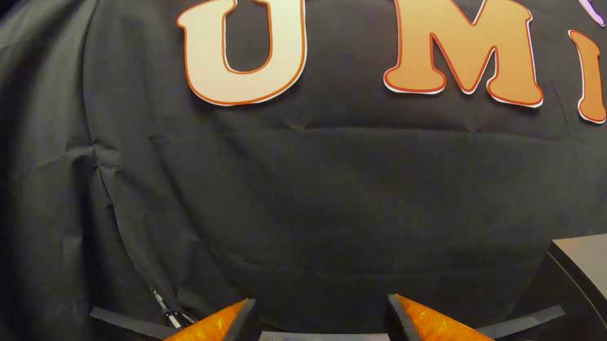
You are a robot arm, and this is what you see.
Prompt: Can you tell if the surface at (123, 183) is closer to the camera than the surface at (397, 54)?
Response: Nope

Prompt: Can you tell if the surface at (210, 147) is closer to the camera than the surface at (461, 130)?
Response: Nope

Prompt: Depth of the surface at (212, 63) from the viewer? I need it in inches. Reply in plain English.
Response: Approximately 20.8 inches.

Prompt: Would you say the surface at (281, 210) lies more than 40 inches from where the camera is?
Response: Nope

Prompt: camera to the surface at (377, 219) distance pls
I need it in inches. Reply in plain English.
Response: 22.2 inches, roughly.

